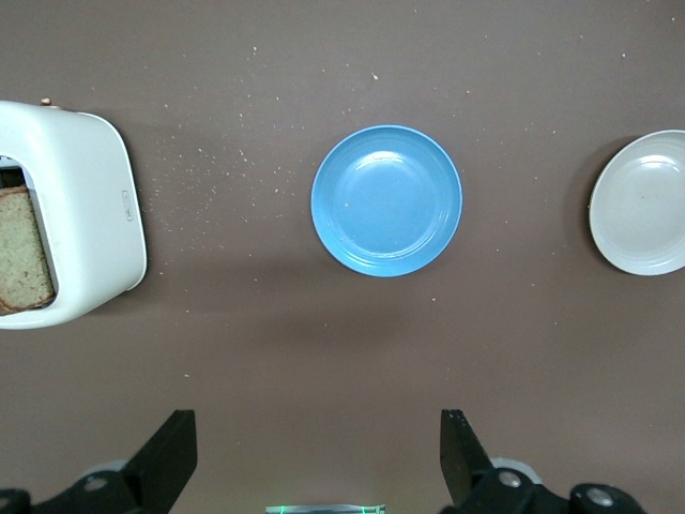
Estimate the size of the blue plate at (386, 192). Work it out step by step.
True size ≈ 19.9 cm
Edge pixels: (332, 254), (440, 147)
Size in the image = √((440 - 332)² + (254 - 147)²) = 152 px
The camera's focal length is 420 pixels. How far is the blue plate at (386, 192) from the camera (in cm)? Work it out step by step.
Distance = focal length · true size / size in the image = 420 · 19.9 / 152 = 55.0 cm
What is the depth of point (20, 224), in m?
0.381
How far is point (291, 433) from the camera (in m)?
0.645
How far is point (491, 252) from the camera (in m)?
0.591
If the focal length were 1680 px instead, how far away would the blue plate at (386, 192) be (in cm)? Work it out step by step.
Distance = focal length · true size / size in the image = 1680 · 19.9 / 152 = 219.9 cm
